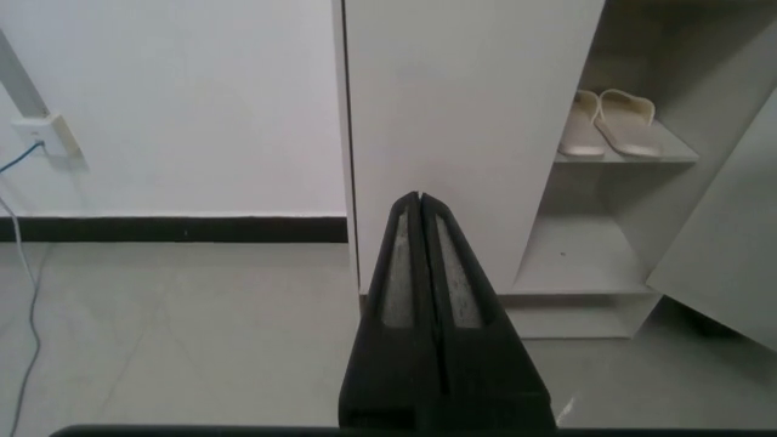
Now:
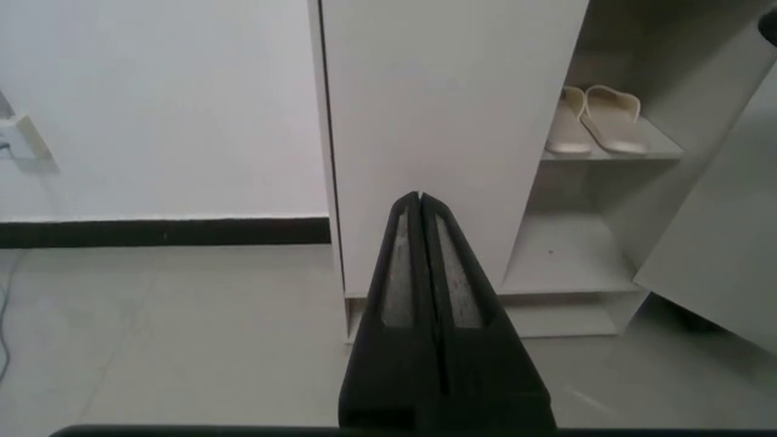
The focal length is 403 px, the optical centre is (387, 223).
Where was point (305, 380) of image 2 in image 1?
[319, 374]
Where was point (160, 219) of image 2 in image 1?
[182, 216]
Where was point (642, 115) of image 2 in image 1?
[657, 119]
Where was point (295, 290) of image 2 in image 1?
[310, 287]
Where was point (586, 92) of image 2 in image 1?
[601, 96]
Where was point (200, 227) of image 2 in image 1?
[220, 224]
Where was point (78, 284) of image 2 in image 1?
[103, 277]
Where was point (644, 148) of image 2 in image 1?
[657, 152]
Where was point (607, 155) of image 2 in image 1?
[620, 158]
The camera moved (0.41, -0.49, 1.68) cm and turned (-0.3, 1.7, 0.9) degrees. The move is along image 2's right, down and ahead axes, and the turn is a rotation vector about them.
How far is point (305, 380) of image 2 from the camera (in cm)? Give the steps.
In image 1: (319, 374)
Lens distortion: small
With the camera's turn undone = (319, 374) rotated by (0.3, -1.7, -0.9) degrees = (309, 374)
Parallax in y = 374 - 380 = -6 px, too small to triangulate
Estimated depth ~ 71.1 cm
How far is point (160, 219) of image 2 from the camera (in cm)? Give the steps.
In image 1: (182, 216)
Lens distortion: small
With the camera's turn undone = (182, 216) rotated by (0.3, -1.7, -0.9) degrees = (167, 217)
Parallax in x = 167 - 160 = 7 px, too small to triangulate
Estimated depth ~ 87.9 cm
